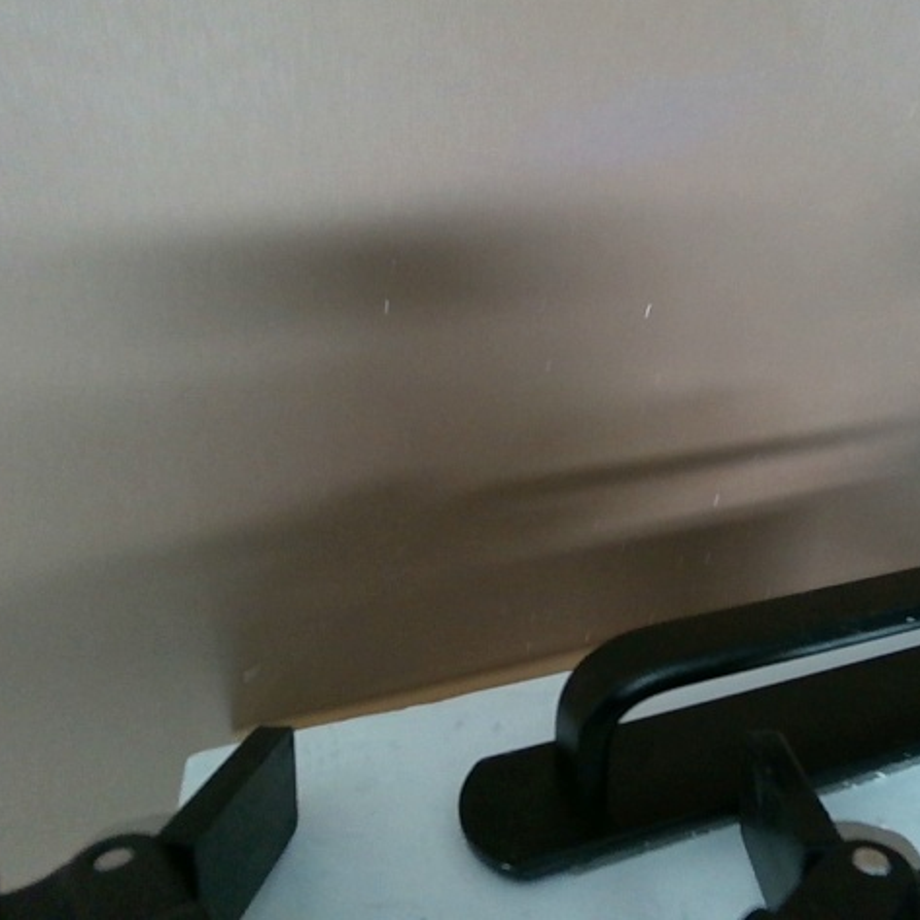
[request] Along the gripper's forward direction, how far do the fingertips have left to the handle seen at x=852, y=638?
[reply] 0.3 inches.
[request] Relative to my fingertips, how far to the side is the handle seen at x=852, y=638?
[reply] Right: 3.0 inches.
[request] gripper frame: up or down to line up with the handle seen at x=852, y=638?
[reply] Up.
